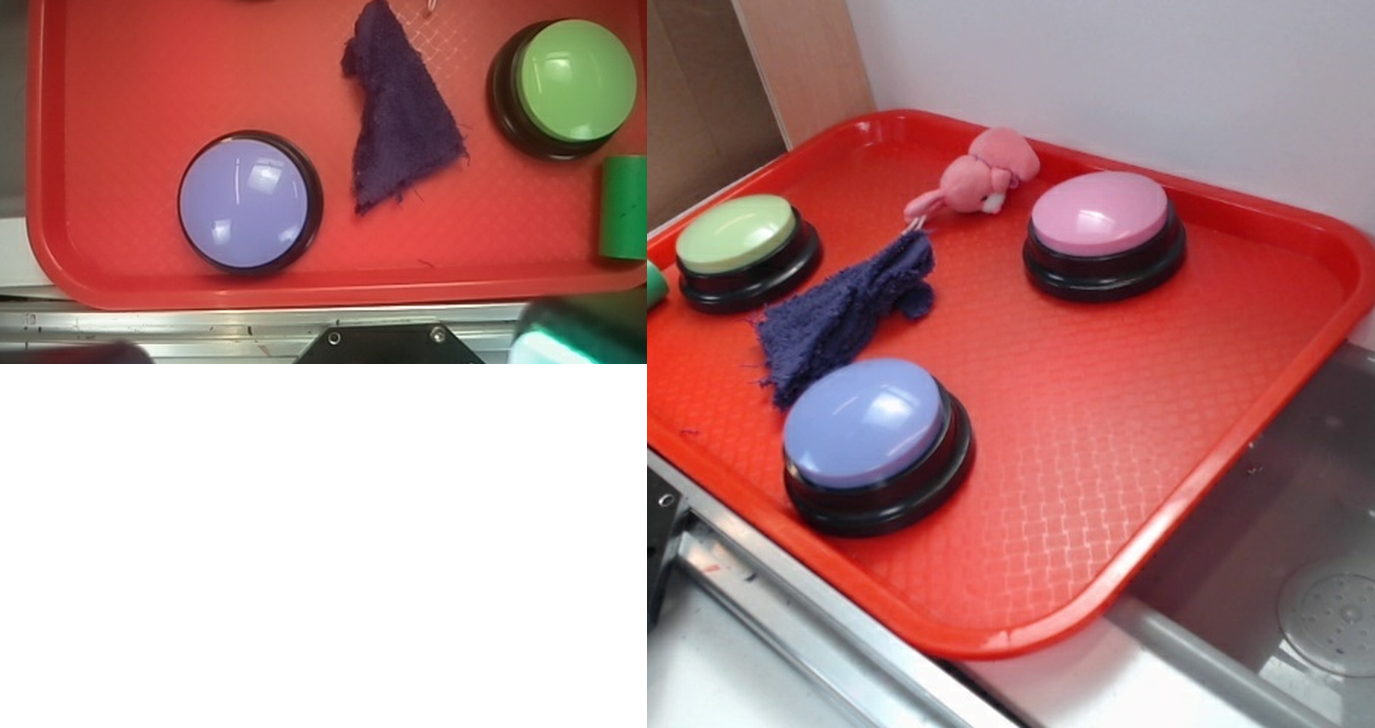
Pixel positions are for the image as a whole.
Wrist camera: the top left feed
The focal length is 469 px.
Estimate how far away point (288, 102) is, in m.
0.292
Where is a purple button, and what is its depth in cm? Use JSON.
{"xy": [249, 203], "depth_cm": 25.7}
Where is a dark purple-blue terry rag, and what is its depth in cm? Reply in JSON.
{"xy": [399, 114], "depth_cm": 27.0}
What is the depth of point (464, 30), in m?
0.297
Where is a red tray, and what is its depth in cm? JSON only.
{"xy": [115, 70], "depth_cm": 29.0}
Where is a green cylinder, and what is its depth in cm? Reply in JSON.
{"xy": [629, 208], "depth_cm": 27.4}
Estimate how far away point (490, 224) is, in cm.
29.2
